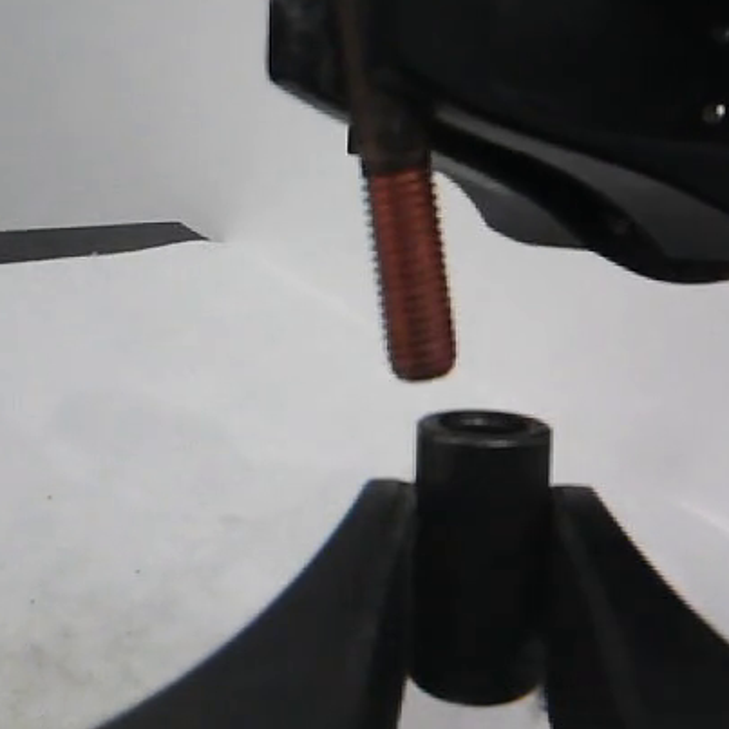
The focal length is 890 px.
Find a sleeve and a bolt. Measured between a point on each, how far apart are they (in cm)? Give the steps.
Sleeve: pixel (483, 460), depth ≈ 10.7 cm
Bolt: pixel (409, 263), depth ≈ 11.0 cm
Gap in the image plane ≈ 2.5 cm
Depth gap = 11.0 − 10.7 = 0.3 cm
Straight-line distance = √(gap in the image plane² + depth gap²) = √(2.5² + 0.3²) = 2.5 cm
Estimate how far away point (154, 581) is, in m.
0.409
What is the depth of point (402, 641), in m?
0.106
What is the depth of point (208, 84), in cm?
82.9
